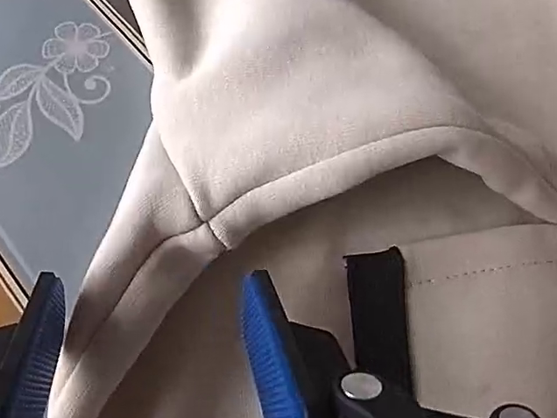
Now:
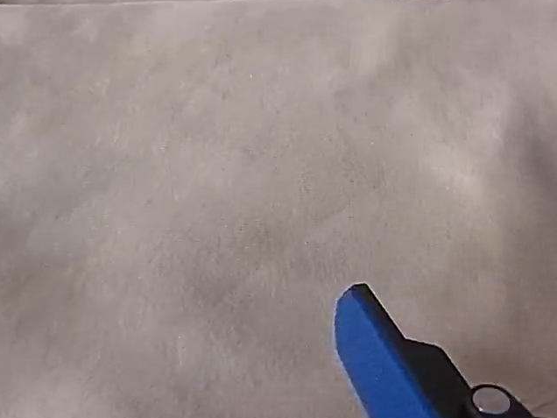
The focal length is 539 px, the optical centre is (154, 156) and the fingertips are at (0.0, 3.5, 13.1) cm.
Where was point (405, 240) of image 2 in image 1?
[554, 65]
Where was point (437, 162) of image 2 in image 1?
out of view
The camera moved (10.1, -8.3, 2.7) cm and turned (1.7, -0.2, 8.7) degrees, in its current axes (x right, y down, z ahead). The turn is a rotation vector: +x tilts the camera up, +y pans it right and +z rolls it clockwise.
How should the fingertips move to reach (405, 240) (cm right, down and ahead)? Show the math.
Match in image 1: (554, 65)
Lens distortion: too large to triangulate
Depth: about 14.3 cm
Right of the camera: about 7.3 cm
Down from the camera: about 2.4 cm
Offset = (right, down, depth) - fingertips = (7.3, 2.4, 14.3) - (0.0, 3.5, 13.1) = (7.3, -1.1, 1.2) cm
Would the fingertips close on that exact spot? no
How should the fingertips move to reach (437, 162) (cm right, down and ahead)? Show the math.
Match in image 1: out of view, so can't triangulate
Depth: about 15.6 cm
Right of the camera: about 9.1 cm
Down from the camera: about 0.2 cm
Offset = (right, down, depth) - fingertips = (9.1, 0.2, 15.6) - (0.0, 3.5, 13.1) = (9.1, -3.3, 2.5) cm
Would the fingertips close on that exact spot? no
